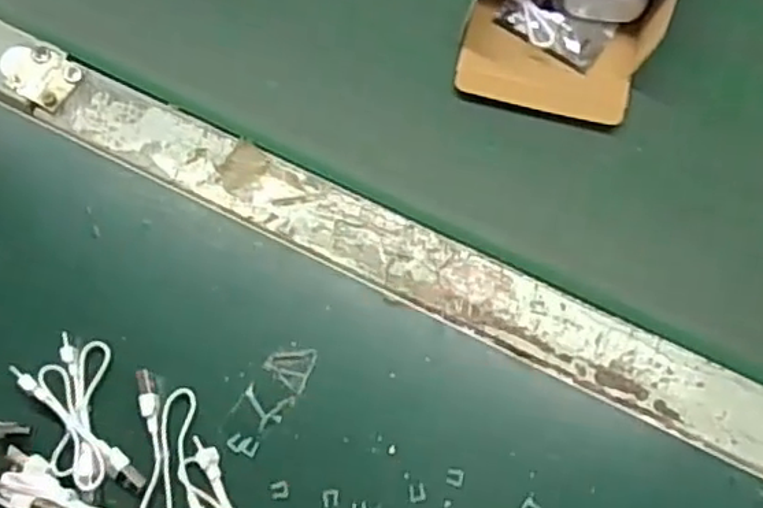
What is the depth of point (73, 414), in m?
0.36
